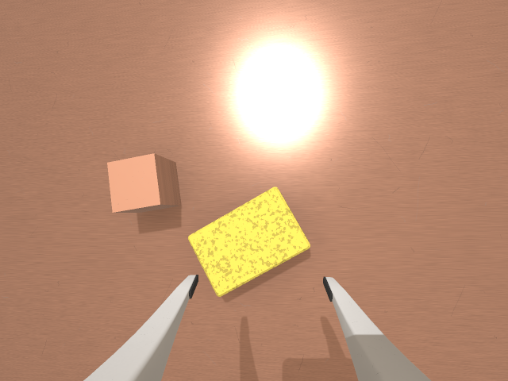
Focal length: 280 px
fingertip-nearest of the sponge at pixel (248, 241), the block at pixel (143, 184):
the sponge
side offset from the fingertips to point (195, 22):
77 mm to the left
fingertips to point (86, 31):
216 mm to the left / 196 mm up / 229 mm forward
